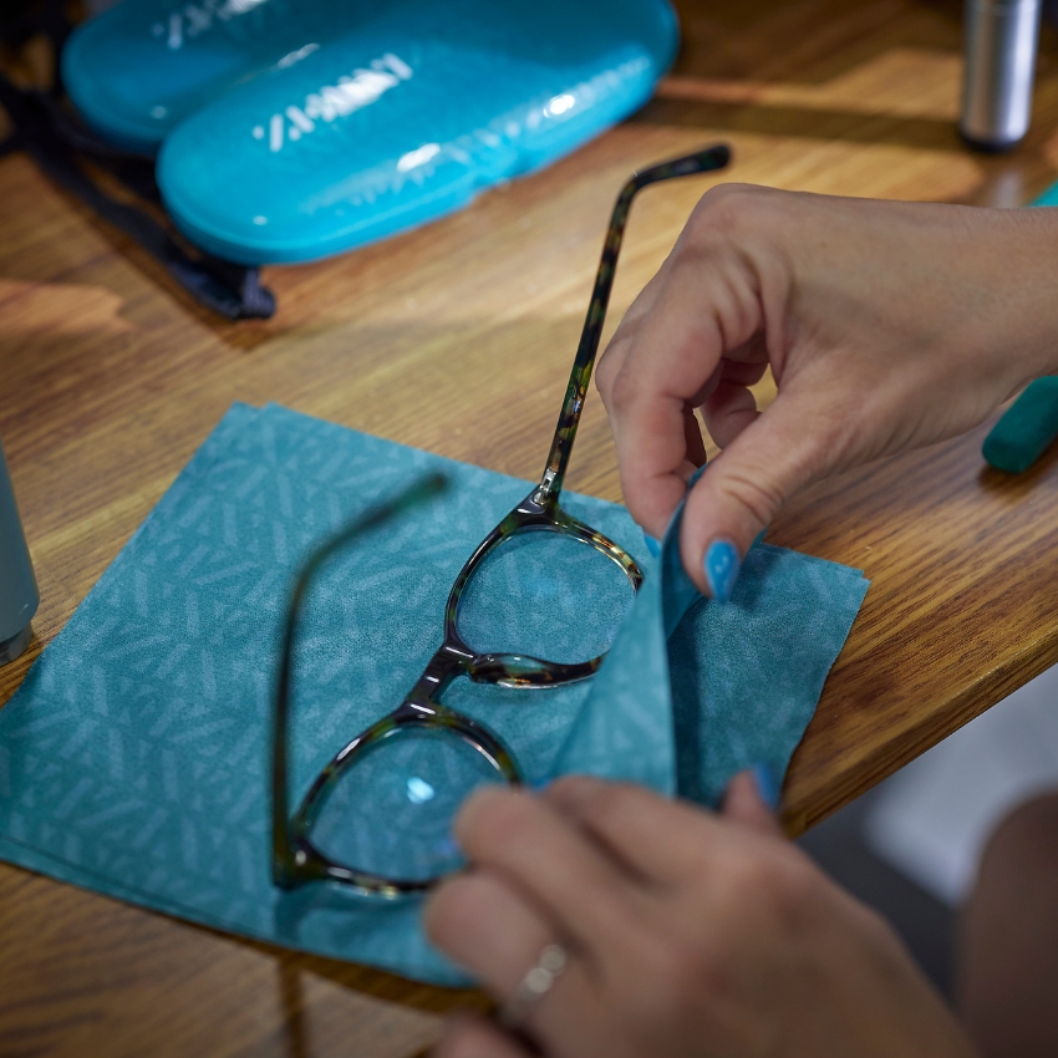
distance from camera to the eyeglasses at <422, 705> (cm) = 45
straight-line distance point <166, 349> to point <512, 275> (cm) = 11
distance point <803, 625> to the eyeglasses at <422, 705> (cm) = 10
